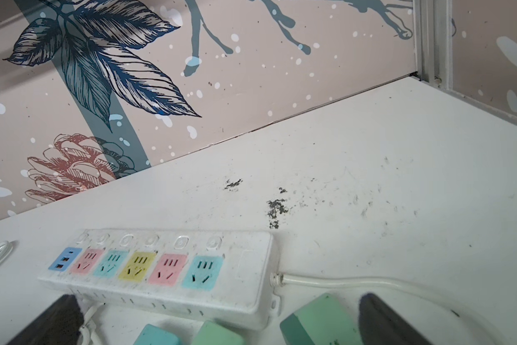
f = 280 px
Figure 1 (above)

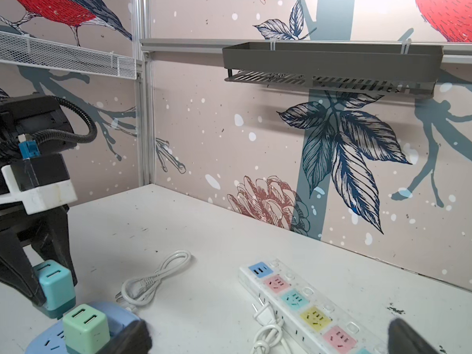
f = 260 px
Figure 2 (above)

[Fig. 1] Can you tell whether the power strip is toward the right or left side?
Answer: left
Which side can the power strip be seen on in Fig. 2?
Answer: right
